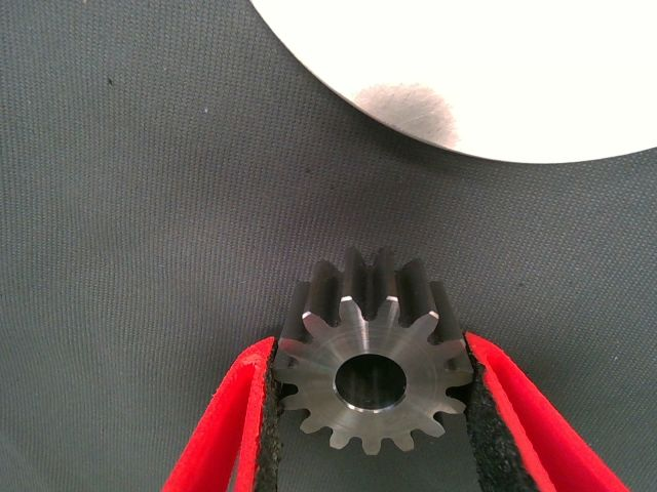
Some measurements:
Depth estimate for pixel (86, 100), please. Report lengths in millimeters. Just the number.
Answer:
88
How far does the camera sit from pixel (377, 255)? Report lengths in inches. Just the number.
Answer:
4
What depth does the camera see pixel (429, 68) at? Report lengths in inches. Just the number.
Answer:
3
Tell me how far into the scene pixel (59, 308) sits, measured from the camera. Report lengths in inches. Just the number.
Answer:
4
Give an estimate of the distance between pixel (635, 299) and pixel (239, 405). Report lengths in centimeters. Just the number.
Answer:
9
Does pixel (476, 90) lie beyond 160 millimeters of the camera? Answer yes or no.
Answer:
no
